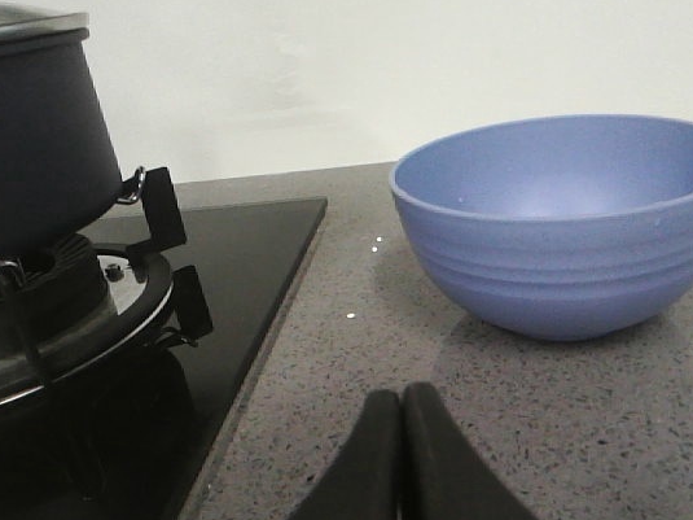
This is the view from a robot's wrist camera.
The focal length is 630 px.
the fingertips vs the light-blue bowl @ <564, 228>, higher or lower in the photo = lower
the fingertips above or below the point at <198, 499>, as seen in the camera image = above
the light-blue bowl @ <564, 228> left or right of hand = right
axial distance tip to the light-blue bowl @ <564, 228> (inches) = 4.1
